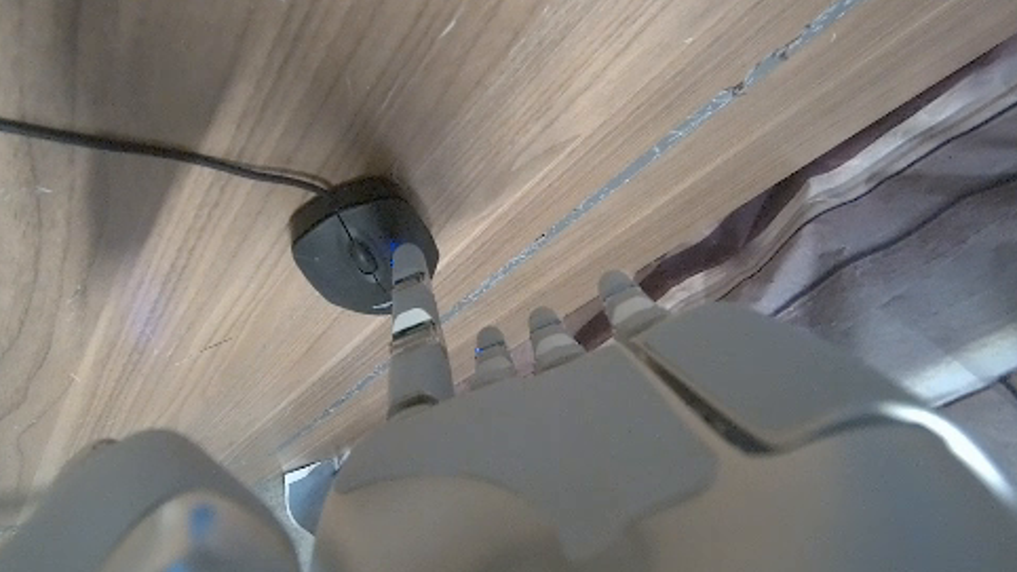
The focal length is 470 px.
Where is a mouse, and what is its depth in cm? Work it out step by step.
Location: (353, 224)
Edge pixels: (312, 286), (413, 202)
Span in pixels = sqrt((413 - 312)^2 + (286 - 202)^2) = 131 px
True span ≈ 5.7 cm
Depth = focal length * true span / span in pixels = 470 * 5.7 / 131 = 20.5 cm
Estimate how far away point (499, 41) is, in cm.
16.1
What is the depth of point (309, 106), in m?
0.15
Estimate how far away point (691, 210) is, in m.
0.43
